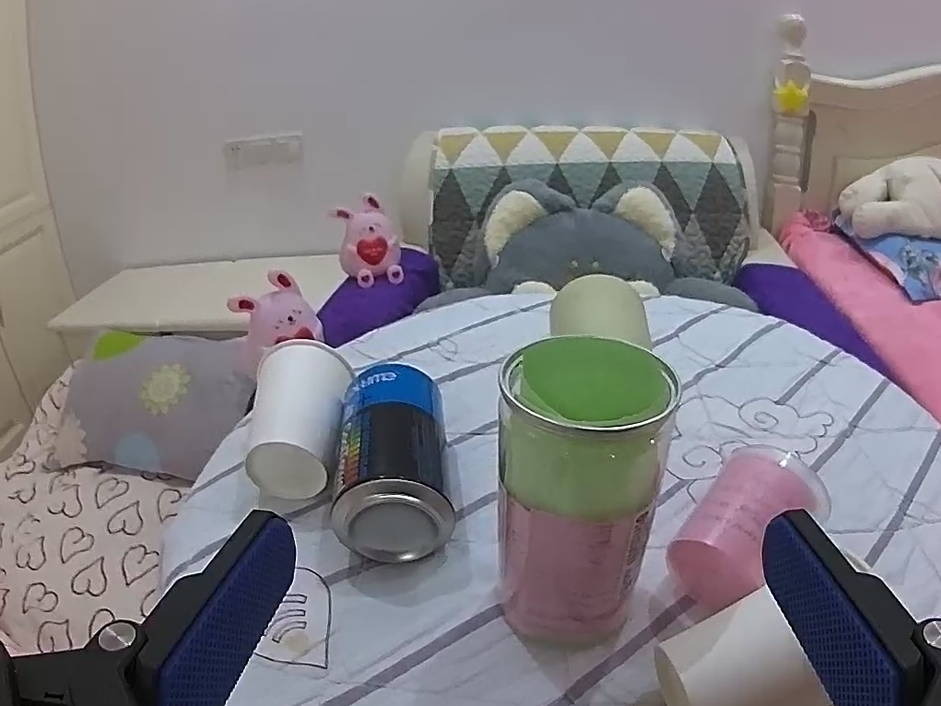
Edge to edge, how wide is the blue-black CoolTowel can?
5.8 cm.

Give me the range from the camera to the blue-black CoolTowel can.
26.3 cm.

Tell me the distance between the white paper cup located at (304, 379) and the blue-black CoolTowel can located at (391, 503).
12.0 cm.

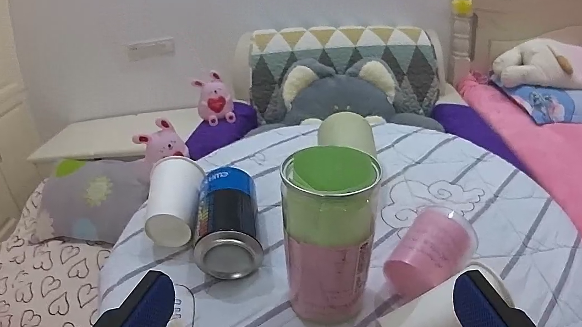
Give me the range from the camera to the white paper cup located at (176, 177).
35.6 cm.

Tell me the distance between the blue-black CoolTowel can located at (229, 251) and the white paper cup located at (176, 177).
12.3 cm.

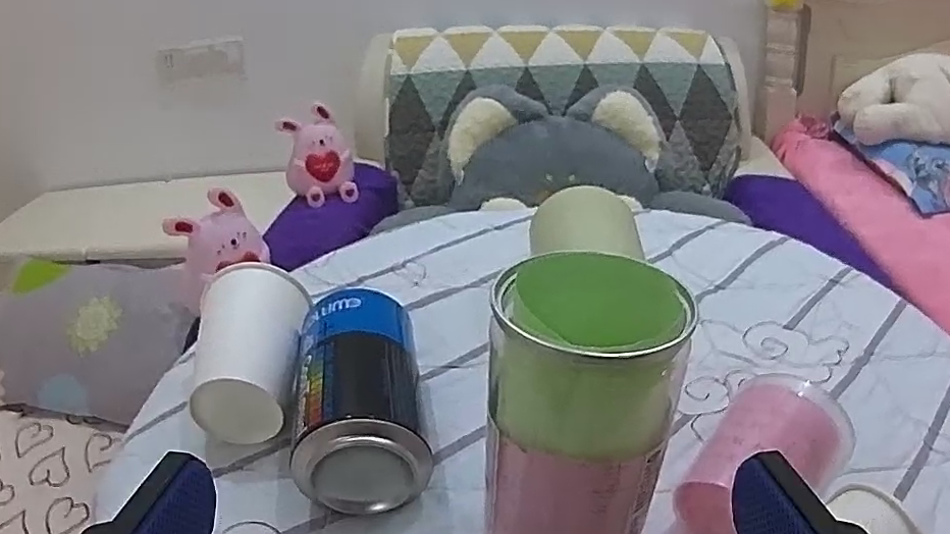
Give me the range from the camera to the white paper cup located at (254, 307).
33.5 cm.

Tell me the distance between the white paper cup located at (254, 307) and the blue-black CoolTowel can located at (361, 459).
12.2 cm.

